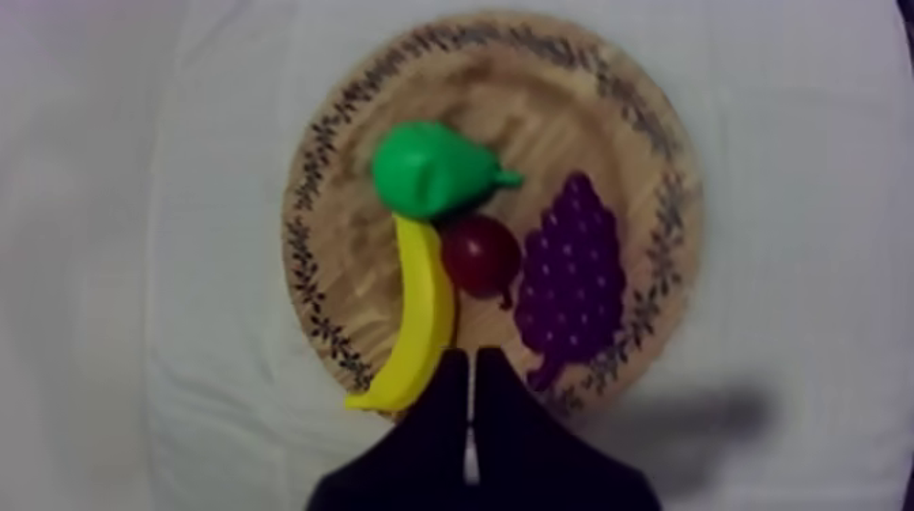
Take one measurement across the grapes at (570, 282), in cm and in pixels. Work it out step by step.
Actual span ≈ 6.3 cm
Endpoints: (521, 278), (623, 288)
Apparent span = √((623 - 521)² + (288 - 278)²) = 102 px
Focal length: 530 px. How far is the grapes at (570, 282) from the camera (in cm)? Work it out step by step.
Distance from the camera = focal length × actual span / apparent span = 530 × 6.3 / 102 = 32.7 cm
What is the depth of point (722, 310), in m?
0.315
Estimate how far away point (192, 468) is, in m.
0.487
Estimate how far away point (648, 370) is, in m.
0.333
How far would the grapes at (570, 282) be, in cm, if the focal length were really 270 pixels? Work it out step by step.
Distance from the camera = focal length × actual span / apparent span = 270 × 6.3 / 102 = 16.7 cm
